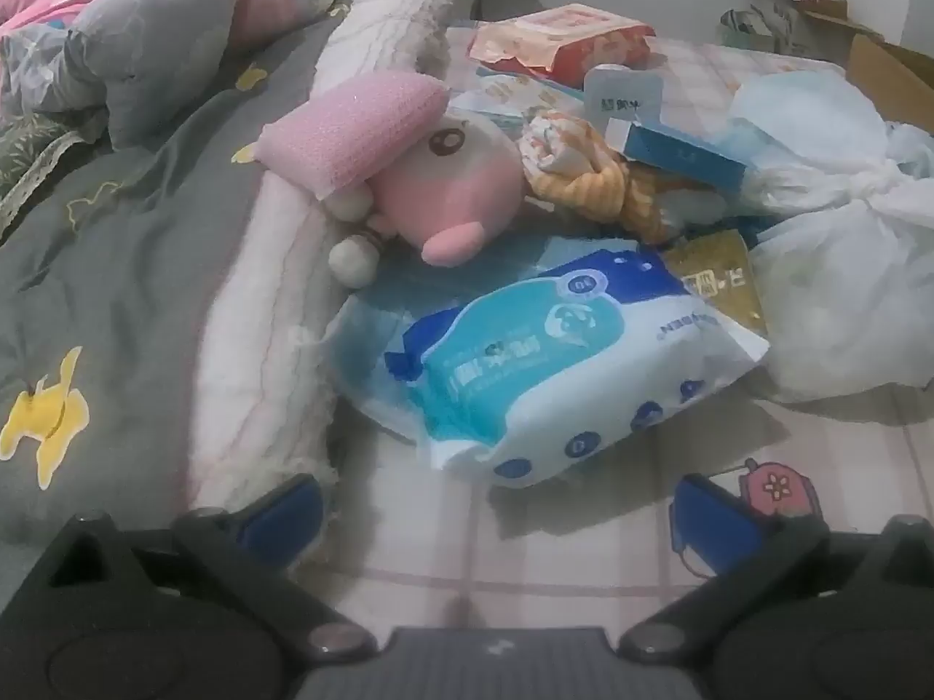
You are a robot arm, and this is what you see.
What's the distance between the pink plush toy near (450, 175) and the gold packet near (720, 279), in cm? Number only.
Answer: 14.6
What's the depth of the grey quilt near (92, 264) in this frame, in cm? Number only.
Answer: 27.0
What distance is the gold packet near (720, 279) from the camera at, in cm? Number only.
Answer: 25.5
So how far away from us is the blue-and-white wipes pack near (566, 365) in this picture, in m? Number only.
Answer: 0.192
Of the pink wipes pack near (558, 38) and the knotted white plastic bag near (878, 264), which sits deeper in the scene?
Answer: pink wipes pack
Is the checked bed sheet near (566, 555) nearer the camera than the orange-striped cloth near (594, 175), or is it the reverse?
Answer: checked bed sheet
